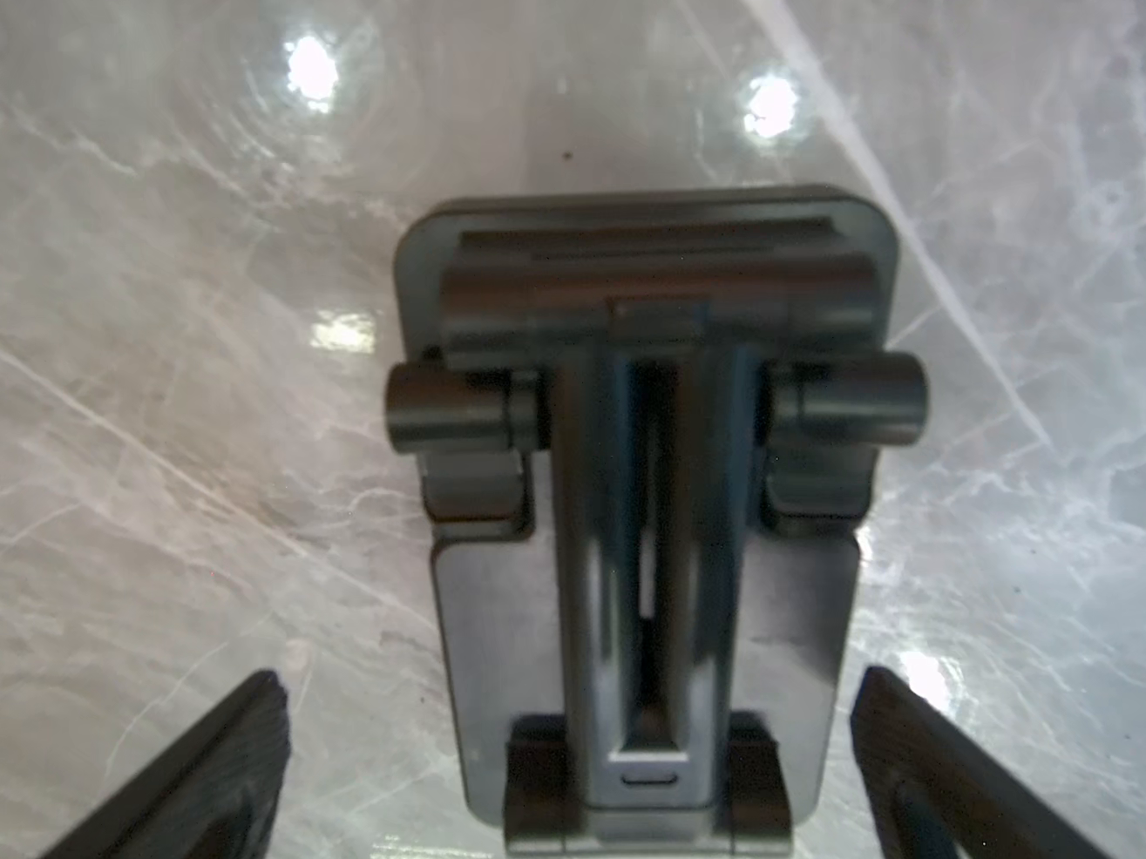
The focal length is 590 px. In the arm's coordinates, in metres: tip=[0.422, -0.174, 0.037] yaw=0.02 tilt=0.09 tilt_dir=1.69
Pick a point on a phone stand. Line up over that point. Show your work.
Phone stand: pixel (644, 490)
Going straight down, the gripper lands at: (574, 701)
Gap right in the image ≈ 0.010 m
Gap up in the image ≈ 0.039 m
Image right, in the arm's axes = (cos(yaw), sin(yaw)) = (cos(0.02), sin(0.02)) = (1.000, 0.020)
Image up, in the arm's axes = (-sin(yaw), cos(yaw)) = (-0.020, 1.000)
Move = gap right × image right + gap up × image up = 0.010 × (1.000, 0.020) + 0.039 × (-0.020, 1.000) = (0.009, 0.039) m
Target = tip + move = (0.422, -0.174) + (0.009, 0.039) = (0.431, -0.135) m
Length of the move = √(0.009² + 0.039²) = 0.040 m
Already lined up (within 0.02 m)? 0.040 ≥ 0.02, so no
